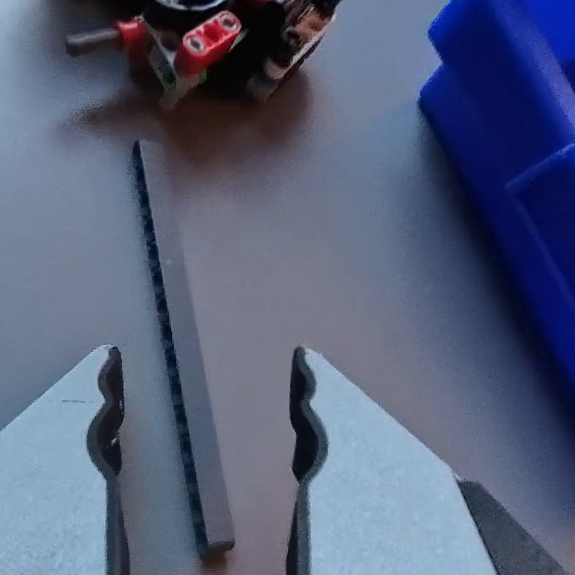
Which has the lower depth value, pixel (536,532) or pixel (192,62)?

pixel (192,62)

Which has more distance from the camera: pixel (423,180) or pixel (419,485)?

pixel (423,180)

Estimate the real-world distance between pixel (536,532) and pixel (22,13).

23.5 cm

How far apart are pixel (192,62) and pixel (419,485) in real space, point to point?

13.4 cm

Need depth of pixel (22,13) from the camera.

18.6 cm

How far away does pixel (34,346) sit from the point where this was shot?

14.6 cm

